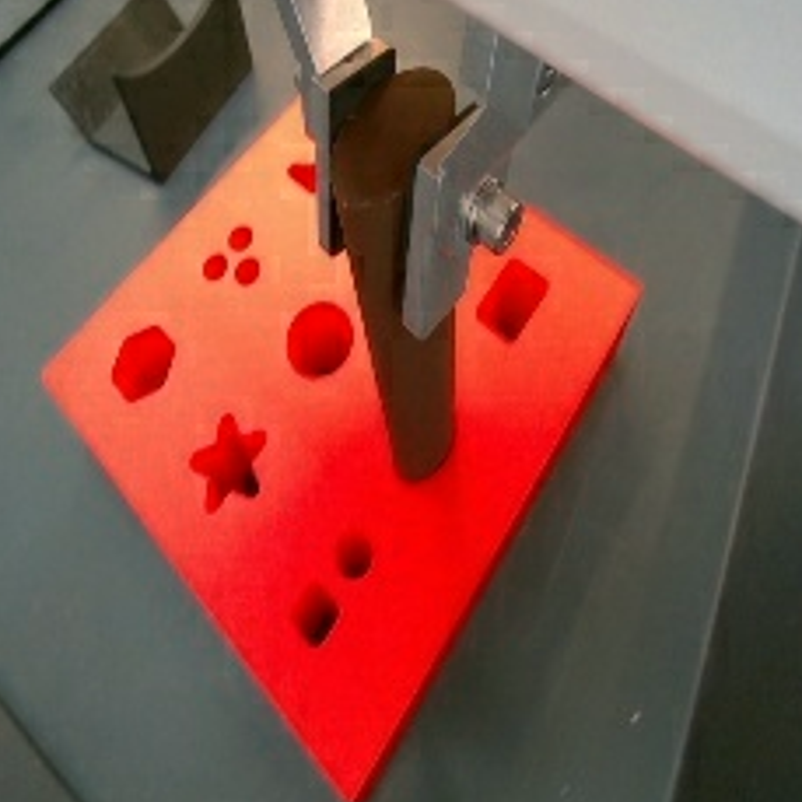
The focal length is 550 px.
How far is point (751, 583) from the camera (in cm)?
25.2
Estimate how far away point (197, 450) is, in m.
0.269
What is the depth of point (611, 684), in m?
0.255
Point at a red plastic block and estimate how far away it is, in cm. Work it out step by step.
Pixel: (253, 457)
Edges: (104, 312), (505, 542)
Span in the image = sqrt((505 - 104)^2 + (542 - 312)^2) = 462 px
Physical span: about 23.2 cm
Distance = focal length * physical span / span in the image = 550 * 23.2 / 462 = 27.6 cm
